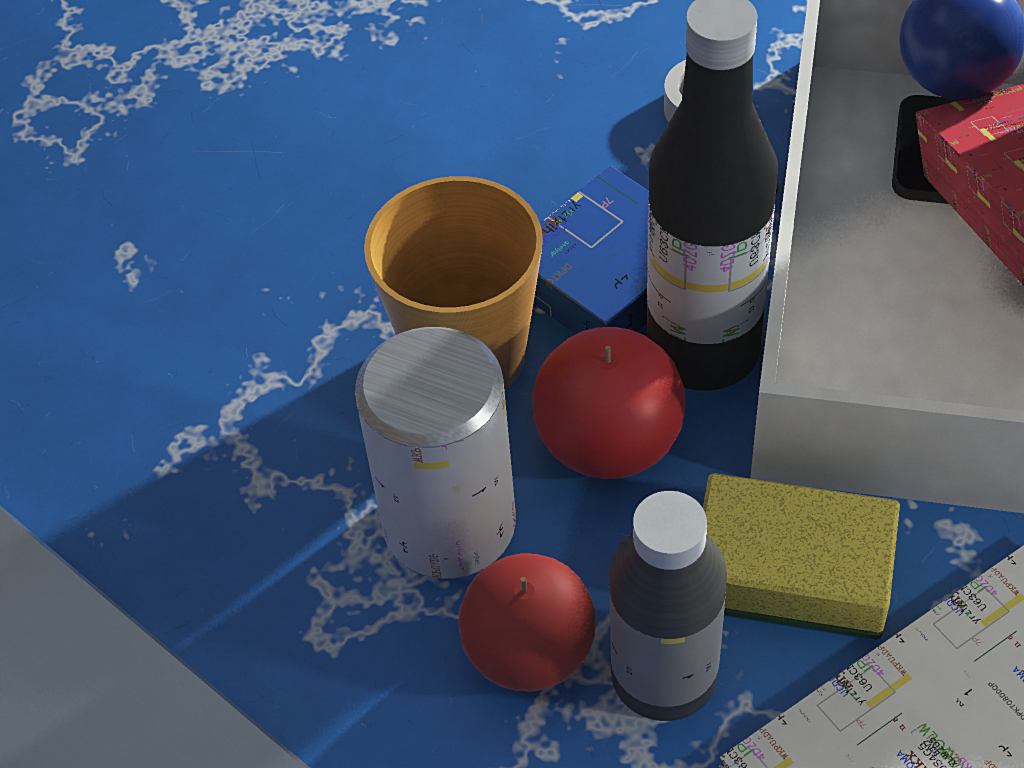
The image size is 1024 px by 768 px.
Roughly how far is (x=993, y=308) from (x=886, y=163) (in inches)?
4.52

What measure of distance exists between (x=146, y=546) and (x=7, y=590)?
7.0 centimetres

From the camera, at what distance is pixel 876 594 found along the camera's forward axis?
83.0 centimetres

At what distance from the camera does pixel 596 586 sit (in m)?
0.878

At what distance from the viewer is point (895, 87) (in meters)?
1.061

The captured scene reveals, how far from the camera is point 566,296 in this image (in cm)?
94.8

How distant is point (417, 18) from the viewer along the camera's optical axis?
112.0cm

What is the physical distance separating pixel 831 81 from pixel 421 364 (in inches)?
15.05

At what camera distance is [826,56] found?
41.96 inches

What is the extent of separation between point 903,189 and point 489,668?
1.236ft

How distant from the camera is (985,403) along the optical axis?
926 millimetres

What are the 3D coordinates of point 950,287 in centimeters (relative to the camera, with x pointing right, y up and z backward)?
(23.4, 5.2, -97.1)

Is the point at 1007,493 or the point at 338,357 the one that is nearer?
the point at 1007,493

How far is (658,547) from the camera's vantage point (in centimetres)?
73.5

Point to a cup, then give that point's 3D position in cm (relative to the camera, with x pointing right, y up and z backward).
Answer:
(459, 262), at (-2.8, 6.4, -95.2)

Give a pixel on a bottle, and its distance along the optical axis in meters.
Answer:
[667,609], 0.756 meters

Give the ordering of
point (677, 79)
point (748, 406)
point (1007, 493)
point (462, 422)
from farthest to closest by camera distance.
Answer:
point (677, 79) > point (748, 406) > point (1007, 493) > point (462, 422)

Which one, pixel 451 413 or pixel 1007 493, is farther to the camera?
pixel 1007 493

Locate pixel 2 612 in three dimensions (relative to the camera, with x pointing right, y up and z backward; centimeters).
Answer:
(-24.5, -11.0, -87.2)
